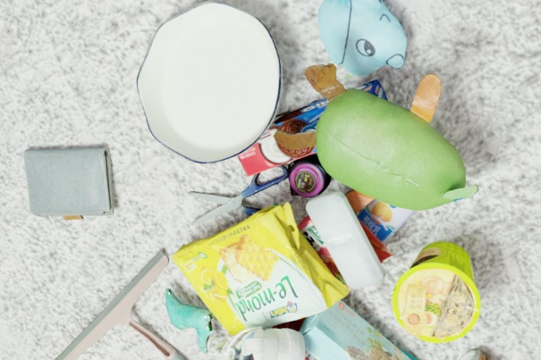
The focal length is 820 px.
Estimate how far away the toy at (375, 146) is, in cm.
99.2
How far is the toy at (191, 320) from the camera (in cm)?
121.1
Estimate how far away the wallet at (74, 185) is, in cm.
120.1
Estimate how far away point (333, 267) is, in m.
1.09
